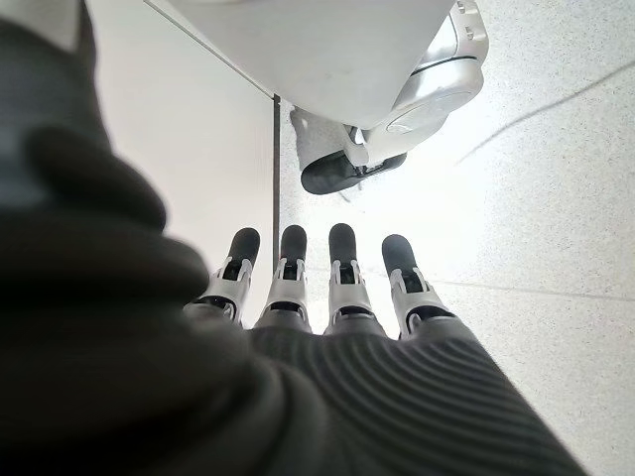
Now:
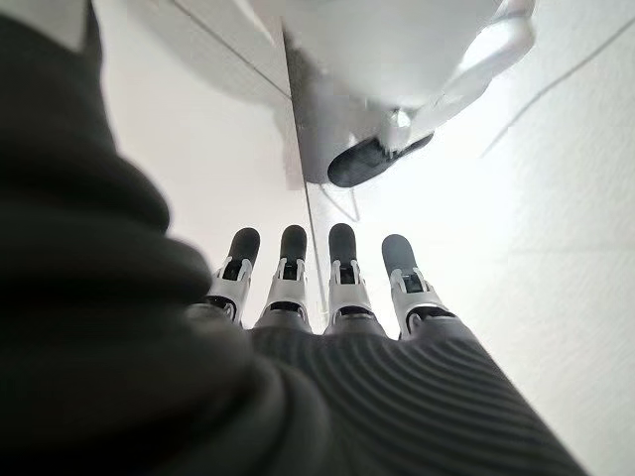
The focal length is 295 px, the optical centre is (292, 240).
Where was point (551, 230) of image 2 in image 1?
[495, 267]
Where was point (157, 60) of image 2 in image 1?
[109, 59]
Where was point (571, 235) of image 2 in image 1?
[512, 274]
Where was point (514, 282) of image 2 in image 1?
[454, 308]
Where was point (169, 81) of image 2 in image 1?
[120, 80]
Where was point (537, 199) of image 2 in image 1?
[487, 236]
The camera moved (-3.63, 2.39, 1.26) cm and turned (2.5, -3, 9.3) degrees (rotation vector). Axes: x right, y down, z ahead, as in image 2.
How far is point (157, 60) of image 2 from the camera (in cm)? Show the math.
Same point in image 1: (109, 59)
Lens distortion: small
Corrected for the turn = (109, 59) rotated by (-2.5, 3, -9.3) degrees = (109, 110)
Parallax in y = 110 - 60 = 50 px
Pixels from centre = 110 - 240 = -130 px
Depth = (focal length * move down - pixels from centre * move ahead) / parallax = (295 * 2.39 - (-130) * 1.26) / 50 = (705.05 - (-163.8)) / 50 = 868.85 / 50 = 17.4 cm
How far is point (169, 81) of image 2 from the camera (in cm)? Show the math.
Same point in image 1: (120, 80)
Lens distortion: small
Corrected for the turn = (120, 80) rotated by (-2.5, 3, -9.3) degrees = (122, 128)
Parallax in x = 122 - 169 = -47 px
Pixels from centre = 122 - 292 = -170 px
Depth = (focal length * move right - pixels from centre * move ahead) / parallax = (295 * (-3.63) - (-170) * 1.26) / (-47) = (-1070.85 - (-214.2)) / (-47) = -856.65 / (-47) = 18.2 cm
